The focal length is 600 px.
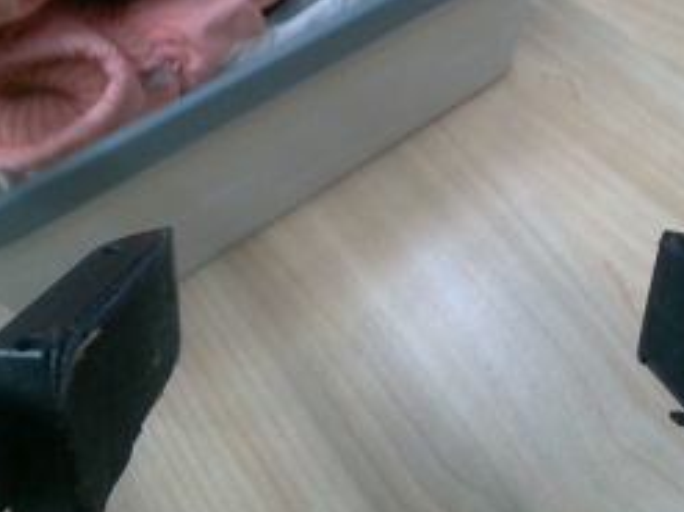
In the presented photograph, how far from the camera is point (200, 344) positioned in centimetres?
22.7

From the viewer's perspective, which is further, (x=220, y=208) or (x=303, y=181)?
(x=303, y=181)

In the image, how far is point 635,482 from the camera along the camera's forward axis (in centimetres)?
19.2

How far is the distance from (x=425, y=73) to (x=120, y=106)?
11.6cm

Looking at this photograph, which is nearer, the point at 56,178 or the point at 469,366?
the point at 56,178

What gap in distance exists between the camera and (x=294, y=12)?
0.239 m

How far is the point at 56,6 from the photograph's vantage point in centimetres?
19.1

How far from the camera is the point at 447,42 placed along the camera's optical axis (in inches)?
8.88

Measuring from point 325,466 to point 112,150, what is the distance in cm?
12.0

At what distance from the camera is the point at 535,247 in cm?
23.7

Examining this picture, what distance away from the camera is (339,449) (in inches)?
8.04

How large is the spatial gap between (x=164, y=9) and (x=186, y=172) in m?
0.062

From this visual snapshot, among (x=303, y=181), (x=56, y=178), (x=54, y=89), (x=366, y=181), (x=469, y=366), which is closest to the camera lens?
(x=56, y=178)

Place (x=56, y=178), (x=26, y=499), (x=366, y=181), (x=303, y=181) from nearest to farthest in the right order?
(x=26, y=499)
(x=56, y=178)
(x=303, y=181)
(x=366, y=181)

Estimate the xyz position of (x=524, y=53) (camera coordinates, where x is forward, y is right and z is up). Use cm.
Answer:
(29.1, 9.0, 10.0)

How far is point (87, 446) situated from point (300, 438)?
147mm

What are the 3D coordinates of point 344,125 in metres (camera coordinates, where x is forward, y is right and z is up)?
(0.227, 0.001, 0.049)

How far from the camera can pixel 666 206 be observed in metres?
0.242

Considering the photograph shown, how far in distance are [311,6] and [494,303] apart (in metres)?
0.139

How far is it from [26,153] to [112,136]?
30 mm

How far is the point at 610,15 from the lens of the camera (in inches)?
11.85

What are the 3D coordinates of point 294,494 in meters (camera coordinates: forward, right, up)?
(0.198, -0.015, -0.078)

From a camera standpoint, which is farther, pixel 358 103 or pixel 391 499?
pixel 358 103
